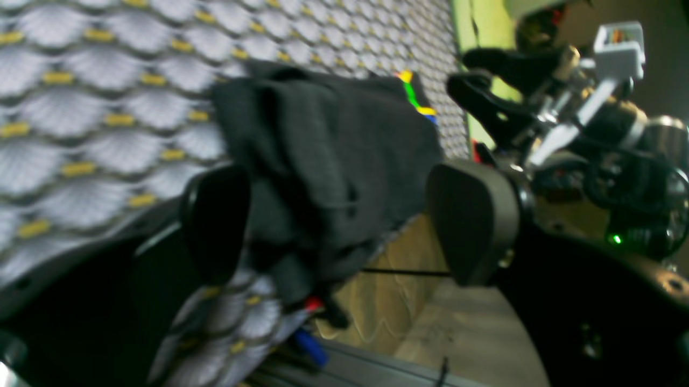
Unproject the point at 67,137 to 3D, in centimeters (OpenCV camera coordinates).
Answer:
(-12.0, -2.5, 12.2)

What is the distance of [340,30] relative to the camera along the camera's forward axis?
0.916ft

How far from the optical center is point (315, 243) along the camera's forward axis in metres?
0.18

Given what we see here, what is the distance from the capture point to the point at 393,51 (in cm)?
36.0

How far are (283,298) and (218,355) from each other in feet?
0.16

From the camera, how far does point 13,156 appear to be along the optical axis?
0.358 feet

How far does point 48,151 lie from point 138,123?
0.121 feet

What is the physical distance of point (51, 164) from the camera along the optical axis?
0.12 m

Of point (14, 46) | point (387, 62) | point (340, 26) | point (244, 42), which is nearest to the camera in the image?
point (14, 46)

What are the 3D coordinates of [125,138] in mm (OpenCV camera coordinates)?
(-108, -28, 139)

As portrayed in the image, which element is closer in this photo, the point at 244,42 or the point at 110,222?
the point at 110,222

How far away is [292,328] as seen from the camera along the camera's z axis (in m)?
0.20

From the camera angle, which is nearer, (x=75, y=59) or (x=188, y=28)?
(x=75, y=59)

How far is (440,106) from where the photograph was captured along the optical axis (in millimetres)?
470

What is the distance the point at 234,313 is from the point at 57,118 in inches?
5.01

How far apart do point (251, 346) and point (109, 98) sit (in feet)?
0.51

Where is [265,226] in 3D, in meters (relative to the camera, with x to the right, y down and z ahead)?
(-0.050, 0.018, 0.172)

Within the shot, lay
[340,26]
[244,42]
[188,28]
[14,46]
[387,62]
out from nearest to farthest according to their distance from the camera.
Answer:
[14,46], [188,28], [244,42], [340,26], [387,62]

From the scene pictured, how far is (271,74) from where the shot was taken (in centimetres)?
18.9

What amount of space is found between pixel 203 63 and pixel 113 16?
0.04 m

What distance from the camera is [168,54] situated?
15.8 centimetres

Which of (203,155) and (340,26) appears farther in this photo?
(340,26)
